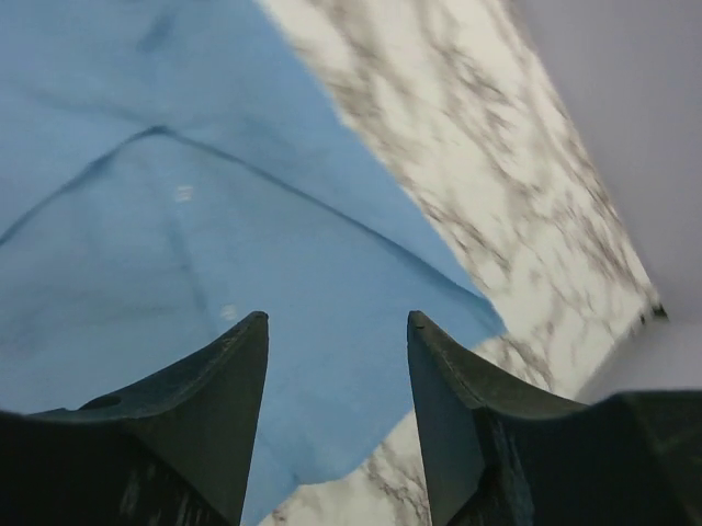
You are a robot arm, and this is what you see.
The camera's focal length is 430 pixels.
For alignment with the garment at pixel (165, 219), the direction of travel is left.
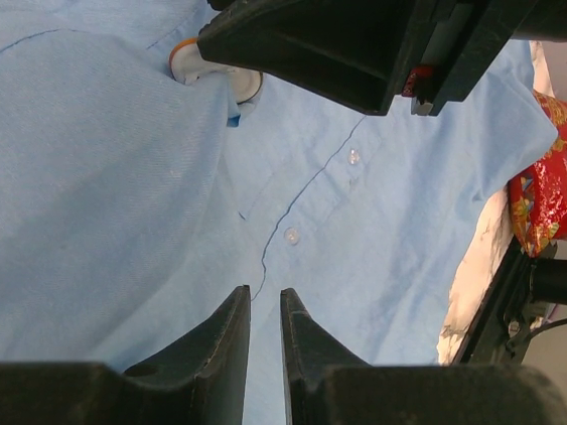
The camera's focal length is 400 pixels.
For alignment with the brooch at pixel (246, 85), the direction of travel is left.
